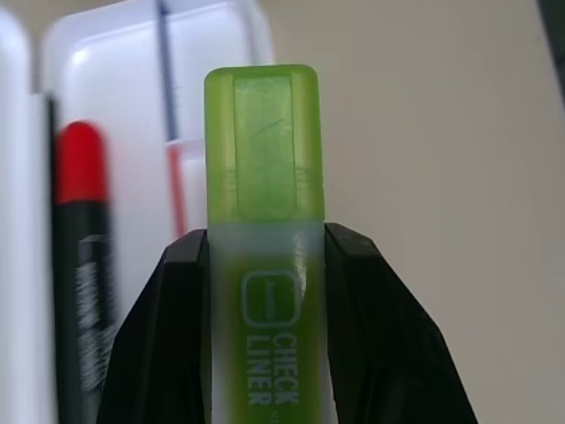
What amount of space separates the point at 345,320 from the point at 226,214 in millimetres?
32

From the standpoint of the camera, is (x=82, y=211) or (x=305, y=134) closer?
(x=305, y=134)

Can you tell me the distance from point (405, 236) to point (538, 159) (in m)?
0.048

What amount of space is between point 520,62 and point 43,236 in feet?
0.559

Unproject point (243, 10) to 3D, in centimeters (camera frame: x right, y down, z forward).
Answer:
(-1.5, -7.5, 19.8)

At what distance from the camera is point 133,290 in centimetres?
17.4

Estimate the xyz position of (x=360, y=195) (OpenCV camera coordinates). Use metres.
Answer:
(0.025, -0.005, 0.179)

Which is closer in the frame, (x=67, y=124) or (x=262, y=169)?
(x=262, y=169)

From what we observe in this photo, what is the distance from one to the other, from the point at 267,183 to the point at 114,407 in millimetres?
53

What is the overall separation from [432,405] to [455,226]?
0.358ft

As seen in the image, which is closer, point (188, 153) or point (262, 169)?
point (262, 169)

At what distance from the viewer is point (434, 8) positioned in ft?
0.637

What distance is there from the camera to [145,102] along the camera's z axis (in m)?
0.192

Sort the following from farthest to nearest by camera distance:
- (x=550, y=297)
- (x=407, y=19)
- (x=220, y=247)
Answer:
(x=407, y=19) > (x=550, y=297) > (x=220, y=247)

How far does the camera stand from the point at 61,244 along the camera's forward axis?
170mm

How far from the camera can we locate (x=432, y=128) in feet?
0.598

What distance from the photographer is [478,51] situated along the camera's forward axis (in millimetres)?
188

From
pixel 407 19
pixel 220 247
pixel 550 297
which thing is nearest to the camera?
pixel 220 247

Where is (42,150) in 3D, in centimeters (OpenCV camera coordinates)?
(-8.6, -2.2, 18.3)

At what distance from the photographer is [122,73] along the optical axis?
0.196m

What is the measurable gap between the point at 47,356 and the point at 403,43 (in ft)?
0.526

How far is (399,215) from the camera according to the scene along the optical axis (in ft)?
0.576

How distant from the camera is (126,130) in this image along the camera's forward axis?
0.189 metres
